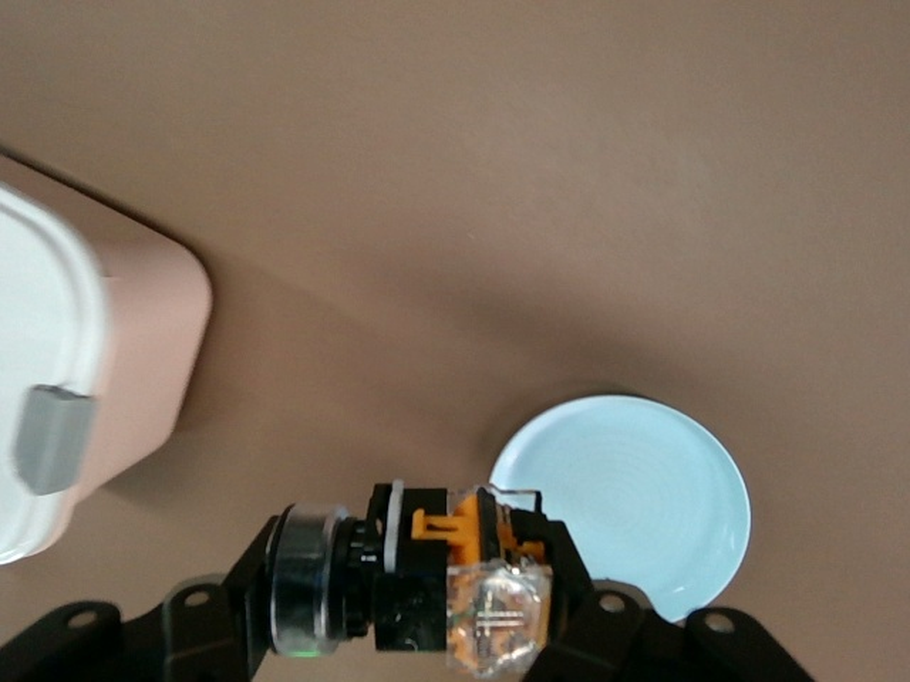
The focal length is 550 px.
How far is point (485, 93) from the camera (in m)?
0.380
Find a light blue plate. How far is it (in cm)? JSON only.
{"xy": [649, 496], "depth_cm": 40.8}
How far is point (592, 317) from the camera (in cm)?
39.3
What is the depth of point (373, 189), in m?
0.408
